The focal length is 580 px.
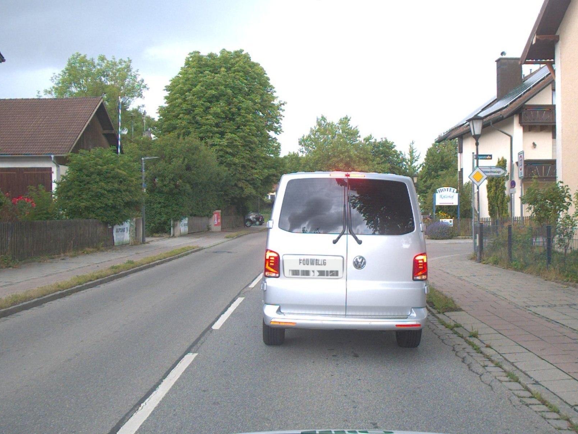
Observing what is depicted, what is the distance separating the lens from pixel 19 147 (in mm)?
36638

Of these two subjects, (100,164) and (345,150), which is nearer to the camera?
(100,164)

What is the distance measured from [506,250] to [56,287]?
11547 mm

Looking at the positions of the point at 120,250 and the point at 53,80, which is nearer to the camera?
the point at 120,250

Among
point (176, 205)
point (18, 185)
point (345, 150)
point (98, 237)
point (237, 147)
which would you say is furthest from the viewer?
point (345, 150)

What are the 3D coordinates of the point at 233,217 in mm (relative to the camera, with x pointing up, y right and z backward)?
(-39, -4899, -51882)

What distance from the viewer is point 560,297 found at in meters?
9.96

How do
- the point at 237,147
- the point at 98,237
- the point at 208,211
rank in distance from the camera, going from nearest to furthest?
the point at 98,237 → the point at 208,211 → the point at 237,147

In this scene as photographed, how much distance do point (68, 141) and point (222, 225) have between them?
585 inches

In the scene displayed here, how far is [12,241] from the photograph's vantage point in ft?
50.1

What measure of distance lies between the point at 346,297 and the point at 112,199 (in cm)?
1736

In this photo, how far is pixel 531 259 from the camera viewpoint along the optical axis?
13766mm

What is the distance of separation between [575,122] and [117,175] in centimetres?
1584

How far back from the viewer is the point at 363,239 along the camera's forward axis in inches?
237

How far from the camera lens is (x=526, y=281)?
11.8 m

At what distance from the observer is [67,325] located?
8066mm

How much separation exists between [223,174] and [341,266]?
38583mm

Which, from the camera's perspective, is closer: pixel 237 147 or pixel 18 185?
pixel 18 185

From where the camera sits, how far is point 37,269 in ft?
49.0

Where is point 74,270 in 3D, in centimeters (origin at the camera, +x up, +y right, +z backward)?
(-127, -538, -1496)

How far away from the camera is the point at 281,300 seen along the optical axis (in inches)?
240

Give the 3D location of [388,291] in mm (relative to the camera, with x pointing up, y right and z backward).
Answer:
(-733, 1030, -6008)

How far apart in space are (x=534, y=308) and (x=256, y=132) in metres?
40.2
